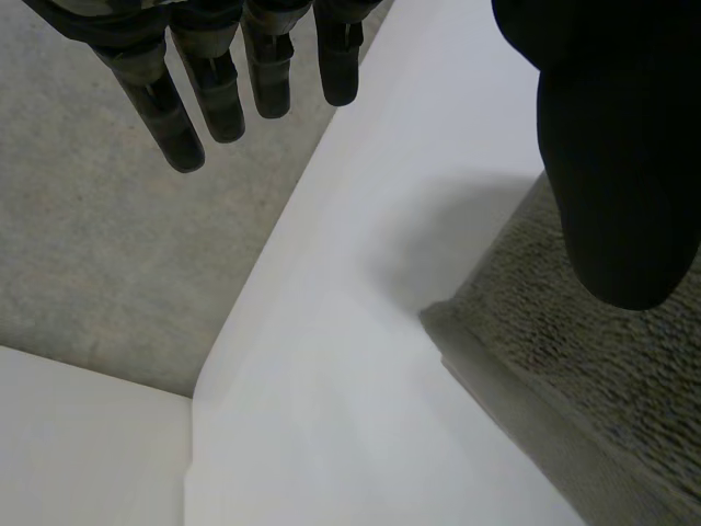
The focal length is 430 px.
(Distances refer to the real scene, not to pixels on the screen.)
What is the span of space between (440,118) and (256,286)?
318mm

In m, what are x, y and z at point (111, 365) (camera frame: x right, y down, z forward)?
(-0.317, 0.130, 0.563)

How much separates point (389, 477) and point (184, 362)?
1.557 ft

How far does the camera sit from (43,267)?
1.658 feet

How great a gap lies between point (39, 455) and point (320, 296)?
1.003 ft

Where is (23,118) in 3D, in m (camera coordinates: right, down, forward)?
(-0.353, -0.159, 0.458)

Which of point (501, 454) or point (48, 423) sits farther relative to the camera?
point (48, 423)

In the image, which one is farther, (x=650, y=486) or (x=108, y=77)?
(x=108, y=77)

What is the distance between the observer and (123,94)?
482 millimetres

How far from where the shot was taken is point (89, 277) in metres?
0.525

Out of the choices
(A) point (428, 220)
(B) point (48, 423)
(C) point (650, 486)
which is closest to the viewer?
(C) point (650, 486)

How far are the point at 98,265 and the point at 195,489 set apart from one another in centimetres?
29.4

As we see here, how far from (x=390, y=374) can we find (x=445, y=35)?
0.281 m

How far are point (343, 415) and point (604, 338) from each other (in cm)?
15.4

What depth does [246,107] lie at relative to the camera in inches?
20.86

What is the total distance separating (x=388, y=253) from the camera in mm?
278

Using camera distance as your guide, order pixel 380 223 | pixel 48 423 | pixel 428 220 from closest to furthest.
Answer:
1. pixel 428 220
2. pixel 380 223
3. pixel 48 423

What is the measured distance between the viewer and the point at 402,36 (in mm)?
449

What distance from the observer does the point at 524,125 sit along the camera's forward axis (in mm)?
215

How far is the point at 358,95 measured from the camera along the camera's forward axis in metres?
0.500

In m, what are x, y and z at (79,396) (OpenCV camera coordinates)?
(-0.312, 0.149, 0.489)

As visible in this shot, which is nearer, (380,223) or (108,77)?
(380,223)

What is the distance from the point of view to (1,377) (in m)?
0.459
